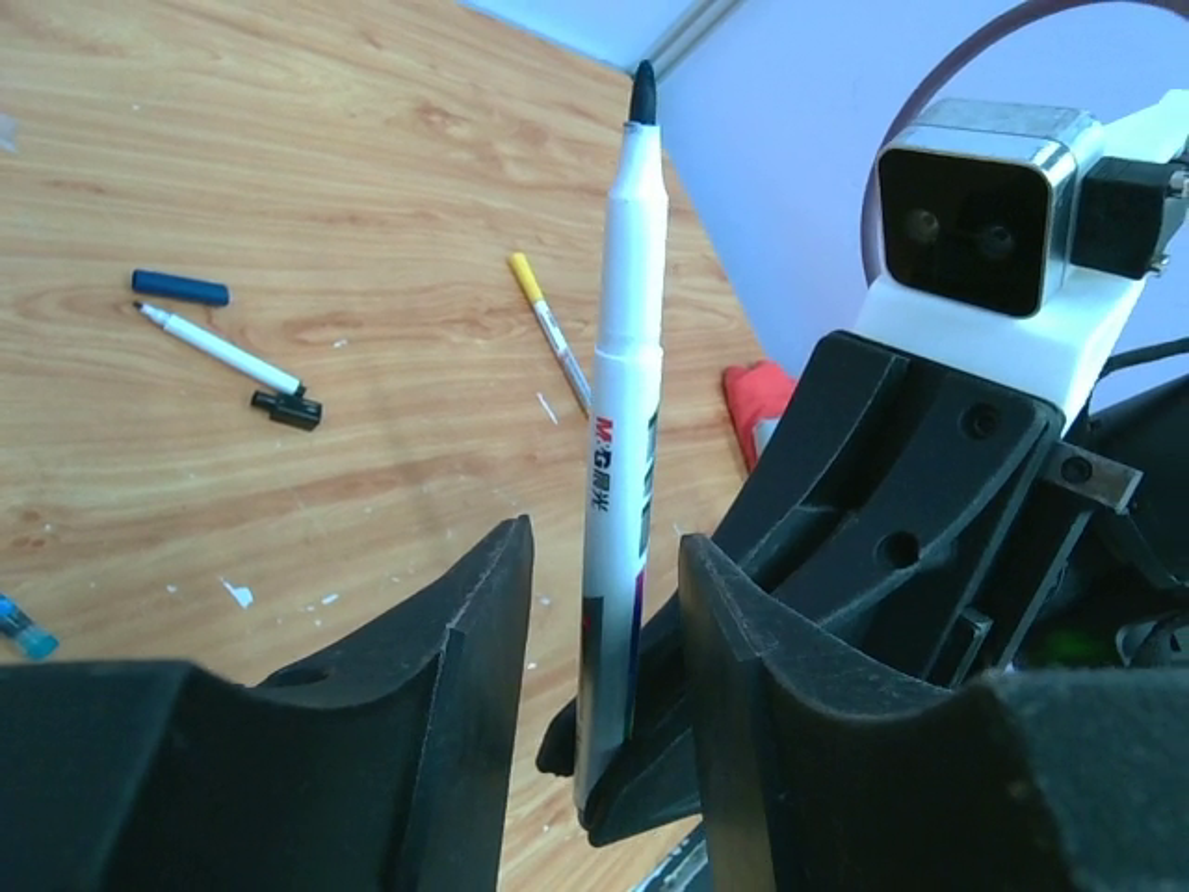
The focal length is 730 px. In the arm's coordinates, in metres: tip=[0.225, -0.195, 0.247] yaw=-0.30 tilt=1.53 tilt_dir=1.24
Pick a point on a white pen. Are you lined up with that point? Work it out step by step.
White pen: pixel (625, 394)
Spot straight below the gripper: (211, 751)
Gap right in the image: about -0.030 m, ignoring height (the point only appears right of the landing spot because of the viewpoint)
Gap up in the image: about -0.002 m
Image right, in the arm's axes = (cos(yaw), sin(yaw)) = (cos(-0.30), sin(-0.30)) = (0.955, -0.296)
Image up, in the arm's axes = (-sin(yaw), cos(yaw)) = (0.296, 0.955)
Move = gap right * image right + gap up * image up = -0.030 * (0.955, -0.296) + (-0.002) * (0.296, 0.955) = (-0.029, 0.007) m
Goal = tip + move = (0.225, -0.195) + (-0.029, 0.007) = (0.196, -0.188) m
Distance to move = sqrt((-0.029)^2 + 0.007^2) = 0.030 m
Lined up (within 0.02 m)? 0.030 >= 0.02, so no
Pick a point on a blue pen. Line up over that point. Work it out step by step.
Blue pen: pixel (34, 642)
Spot straight below the gripper: (211, 751)
Gap right in the image: about -0.074 m
Gap up in the image: about 0.023 m
Image right, in the arm's axes = (cos(yaw), sin(yaw)) = (cos(-0.30), sin(-0.30)) = (0.955, -0.296)
Image up, in the arm's axes = (-sin(yaw), cos(yaw)) = (0.296, 0.955)
Move = gap right * image right + gap up * image up = -0.074 * (0.955, -0.296) + 0.023 * (0.296, 0.955) = (-0.064, 0.044) m
Goal = tip + move = (0.225, -0.195) + (-0.064, 0.044) = (0.161, -0.151) m
Distance to move = sqrt((-0.064)^2 + 0.044^2) = 0.078 m
Lined up already (within 0.02 m)? 0.078 >= 0.02, so no
